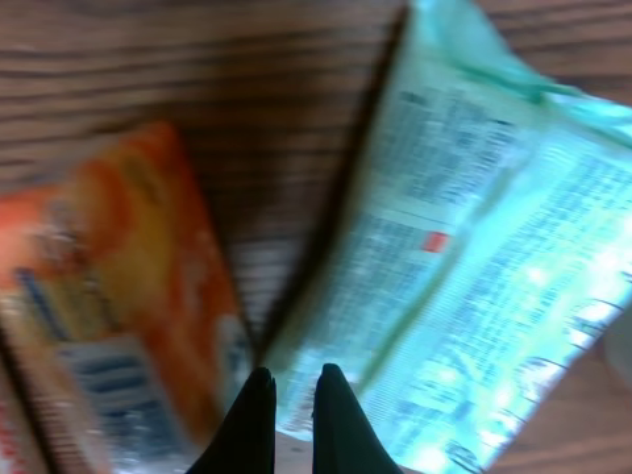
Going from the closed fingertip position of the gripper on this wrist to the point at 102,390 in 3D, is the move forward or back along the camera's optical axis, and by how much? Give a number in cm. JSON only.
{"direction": "back", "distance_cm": 2.5}

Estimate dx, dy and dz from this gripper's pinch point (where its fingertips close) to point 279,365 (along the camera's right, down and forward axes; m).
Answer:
(-0.003, 0.002, 0.025)

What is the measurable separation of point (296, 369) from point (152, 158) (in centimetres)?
6.5

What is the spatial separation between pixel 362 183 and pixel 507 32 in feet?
0.166

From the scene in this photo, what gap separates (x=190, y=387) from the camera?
79 millimetres

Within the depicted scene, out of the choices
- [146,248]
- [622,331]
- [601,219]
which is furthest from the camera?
[622,331]

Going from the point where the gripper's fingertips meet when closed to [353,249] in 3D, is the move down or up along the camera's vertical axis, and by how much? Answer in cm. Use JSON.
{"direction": "up", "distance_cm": 3.1}

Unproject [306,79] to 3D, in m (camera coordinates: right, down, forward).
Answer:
(-0.003, -0.038, 0.103)

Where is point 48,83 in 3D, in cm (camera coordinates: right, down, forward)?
(-6.5, -3.7, 9.8)

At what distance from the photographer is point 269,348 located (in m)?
0.132

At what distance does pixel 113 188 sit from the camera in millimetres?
65

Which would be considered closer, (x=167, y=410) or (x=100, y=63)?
(x=167, y=410)

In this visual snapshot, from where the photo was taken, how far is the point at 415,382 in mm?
113

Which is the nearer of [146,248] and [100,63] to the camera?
[146,248]

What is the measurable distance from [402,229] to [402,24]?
0.048 meters

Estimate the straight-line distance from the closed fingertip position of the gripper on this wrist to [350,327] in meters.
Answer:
0.023

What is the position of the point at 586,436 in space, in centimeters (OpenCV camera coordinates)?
(9.7, 7.2, 15.9)

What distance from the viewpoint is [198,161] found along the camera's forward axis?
0.109 m

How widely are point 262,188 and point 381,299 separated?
4.2 cm

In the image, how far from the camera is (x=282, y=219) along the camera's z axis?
11.7 centimetres

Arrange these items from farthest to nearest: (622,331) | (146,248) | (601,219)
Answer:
1. (622,331)
2. (601,219)
3. (146,248)

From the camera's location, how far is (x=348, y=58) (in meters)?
0.102

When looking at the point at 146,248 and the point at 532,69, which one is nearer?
the point at 146,248

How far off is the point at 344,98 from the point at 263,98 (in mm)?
20

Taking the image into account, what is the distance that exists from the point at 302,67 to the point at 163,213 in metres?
0.050

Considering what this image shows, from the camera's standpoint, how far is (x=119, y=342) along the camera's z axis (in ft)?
0.221

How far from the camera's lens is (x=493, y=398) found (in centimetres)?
11.4
